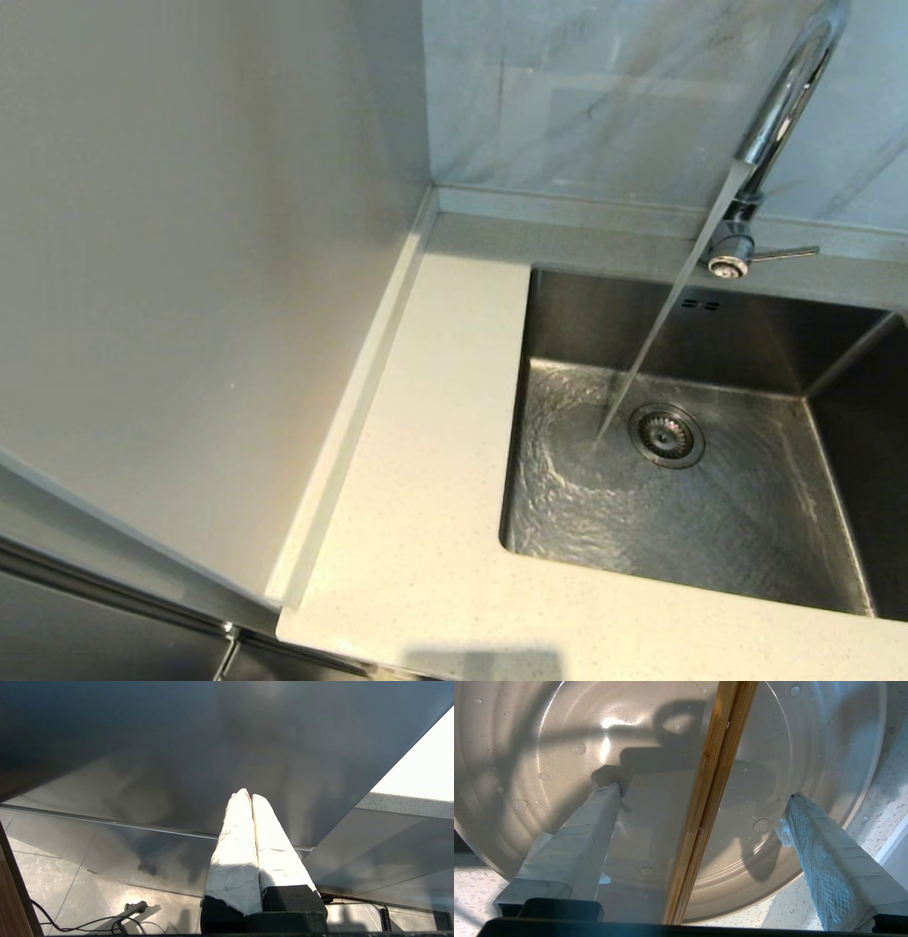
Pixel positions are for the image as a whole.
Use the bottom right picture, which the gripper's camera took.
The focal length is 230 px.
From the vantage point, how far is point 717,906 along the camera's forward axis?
0.164 m

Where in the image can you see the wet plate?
(653, 748)

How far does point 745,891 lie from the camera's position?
0.532 feet

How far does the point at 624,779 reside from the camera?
130 millimetres

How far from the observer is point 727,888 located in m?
0.165

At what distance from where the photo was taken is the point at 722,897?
0.165m

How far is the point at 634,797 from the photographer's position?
0.136 meters
